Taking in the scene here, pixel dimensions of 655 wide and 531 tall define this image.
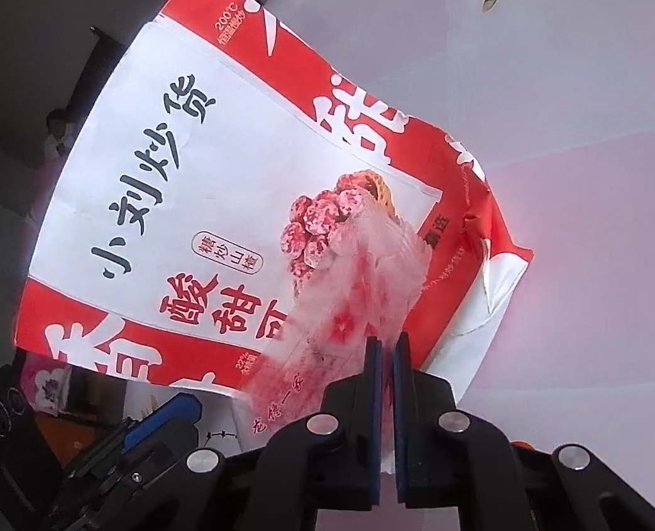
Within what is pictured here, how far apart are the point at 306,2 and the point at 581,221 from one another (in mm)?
473

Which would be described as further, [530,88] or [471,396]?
[530,88]

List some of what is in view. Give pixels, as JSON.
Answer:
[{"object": "plastic bag", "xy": [361, 280]}]

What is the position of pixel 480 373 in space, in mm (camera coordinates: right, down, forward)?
(55, 40, 129)

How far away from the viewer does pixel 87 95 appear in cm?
216.3

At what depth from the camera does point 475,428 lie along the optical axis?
0.074 metres

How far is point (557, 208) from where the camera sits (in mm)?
127

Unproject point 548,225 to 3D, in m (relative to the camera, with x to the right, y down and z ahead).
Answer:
(0.083, -0.015, 0.128)

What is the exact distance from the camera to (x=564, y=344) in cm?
11.0

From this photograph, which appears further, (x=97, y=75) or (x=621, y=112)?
(x=97, y=75)

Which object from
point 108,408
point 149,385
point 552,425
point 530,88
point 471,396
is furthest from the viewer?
point 108,408

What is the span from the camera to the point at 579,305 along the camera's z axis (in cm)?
11.0

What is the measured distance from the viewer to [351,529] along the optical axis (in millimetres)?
138

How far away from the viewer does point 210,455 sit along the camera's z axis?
71mm

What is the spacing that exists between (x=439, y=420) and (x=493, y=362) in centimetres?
6.0

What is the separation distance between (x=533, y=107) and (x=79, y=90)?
2.963 metres

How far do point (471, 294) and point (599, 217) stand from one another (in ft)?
0.187

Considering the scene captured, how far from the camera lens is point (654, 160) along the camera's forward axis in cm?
10.1
